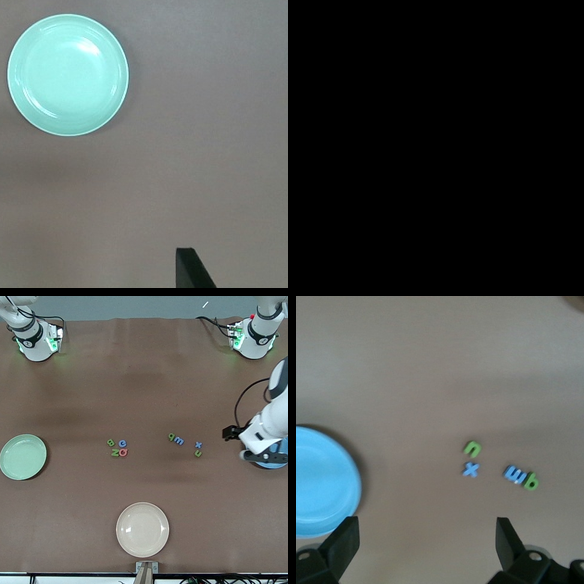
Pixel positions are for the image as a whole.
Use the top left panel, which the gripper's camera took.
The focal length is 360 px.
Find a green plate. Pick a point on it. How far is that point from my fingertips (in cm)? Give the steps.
Where the fingertips would meet: pixel (69, 255), depth ≈ 16.4 cm
Green plate: pixel (67, 73), depth ≈ 60.5 cm
Ahead = object depth − fingertip depth = 60.5 − 16.4 = 44.1 cm
Right of the fingertips ≈ -3.4 cm
Down from the fingertips ≈ -14.6 cm
Straight-line distance = √(ahead² + right² + down²) = √(44.1² + (-3.4)² + (-14.6)²) = 46.6 cm
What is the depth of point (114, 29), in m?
0.59
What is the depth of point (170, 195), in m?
0.64
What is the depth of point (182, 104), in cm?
61.2
